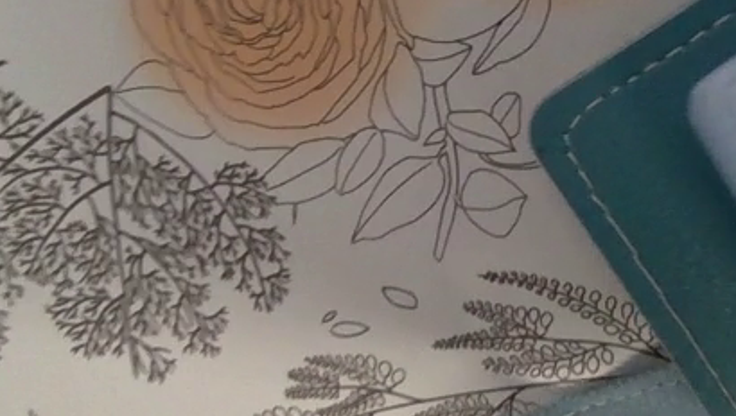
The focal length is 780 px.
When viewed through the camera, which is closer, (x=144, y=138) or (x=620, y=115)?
(x=620, y=115)

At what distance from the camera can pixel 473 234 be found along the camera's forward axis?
0.107m

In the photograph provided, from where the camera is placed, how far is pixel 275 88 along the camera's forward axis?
0.110 m

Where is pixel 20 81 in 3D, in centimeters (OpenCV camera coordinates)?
(-5.1, -1.9, 12.4)

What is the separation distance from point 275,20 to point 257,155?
20 mm

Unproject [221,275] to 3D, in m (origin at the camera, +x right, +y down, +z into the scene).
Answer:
(-0.022, 0.010, 0.124)

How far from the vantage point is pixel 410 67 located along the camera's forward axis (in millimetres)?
103

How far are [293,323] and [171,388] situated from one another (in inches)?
1.06

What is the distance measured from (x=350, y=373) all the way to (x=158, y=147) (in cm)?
4.4

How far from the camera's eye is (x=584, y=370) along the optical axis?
0.355 feet

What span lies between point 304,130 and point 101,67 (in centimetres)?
3.2

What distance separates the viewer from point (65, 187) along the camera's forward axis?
0.128 meters

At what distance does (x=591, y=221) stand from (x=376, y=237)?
0.101ft

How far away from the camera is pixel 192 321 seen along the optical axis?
5.05 inches

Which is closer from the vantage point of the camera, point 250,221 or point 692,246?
point 692,246

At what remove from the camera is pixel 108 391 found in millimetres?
139

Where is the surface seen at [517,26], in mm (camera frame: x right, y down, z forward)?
(19, -23, 96)

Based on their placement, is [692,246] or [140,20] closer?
[692,246]

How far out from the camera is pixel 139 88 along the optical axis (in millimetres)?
118

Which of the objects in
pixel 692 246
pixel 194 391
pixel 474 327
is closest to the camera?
pixel 692 246

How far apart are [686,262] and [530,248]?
0.022 meters

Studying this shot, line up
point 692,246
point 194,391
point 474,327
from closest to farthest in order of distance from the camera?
point 692,246 → point 474,327 → point 194,391

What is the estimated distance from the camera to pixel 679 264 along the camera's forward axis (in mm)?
93
